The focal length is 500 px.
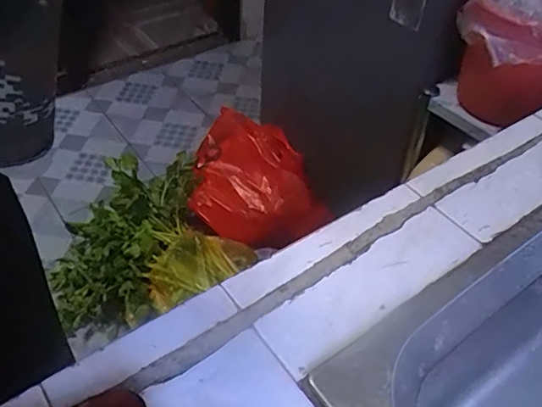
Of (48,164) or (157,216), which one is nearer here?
(157,216)

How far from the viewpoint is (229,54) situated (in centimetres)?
193.6

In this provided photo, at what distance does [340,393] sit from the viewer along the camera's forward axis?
36.0 centimetres

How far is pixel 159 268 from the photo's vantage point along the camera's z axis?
1117mm

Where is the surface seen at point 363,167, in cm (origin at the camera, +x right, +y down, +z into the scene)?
(22.2, -8.6, 120.6)

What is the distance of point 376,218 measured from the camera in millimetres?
480

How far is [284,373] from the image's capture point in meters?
0.375

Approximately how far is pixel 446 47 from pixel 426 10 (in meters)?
0.076

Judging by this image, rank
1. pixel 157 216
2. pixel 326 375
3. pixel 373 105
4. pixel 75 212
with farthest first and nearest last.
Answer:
pixel 75 212, pixel 157 216, pixel 373 105, pixel 326 375

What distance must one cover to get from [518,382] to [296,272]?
346mm

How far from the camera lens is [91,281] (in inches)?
45.07

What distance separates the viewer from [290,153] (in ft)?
4.263

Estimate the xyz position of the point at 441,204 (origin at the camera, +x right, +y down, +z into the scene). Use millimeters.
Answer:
(171, 1, 503)

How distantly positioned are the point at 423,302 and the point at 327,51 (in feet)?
2.794

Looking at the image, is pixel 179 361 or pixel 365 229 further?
pixel 365 229

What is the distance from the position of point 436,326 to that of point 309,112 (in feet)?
3.059

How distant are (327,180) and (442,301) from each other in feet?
2.972

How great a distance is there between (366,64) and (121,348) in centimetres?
84.3

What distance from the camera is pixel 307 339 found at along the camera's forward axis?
1.291ft

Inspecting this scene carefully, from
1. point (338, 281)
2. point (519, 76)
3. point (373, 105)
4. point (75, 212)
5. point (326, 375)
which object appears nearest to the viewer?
point (326, 375)

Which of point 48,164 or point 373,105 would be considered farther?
point 48,164

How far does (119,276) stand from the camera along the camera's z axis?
3.714ft

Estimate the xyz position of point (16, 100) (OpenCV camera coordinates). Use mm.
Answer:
(-149, -60, 294)
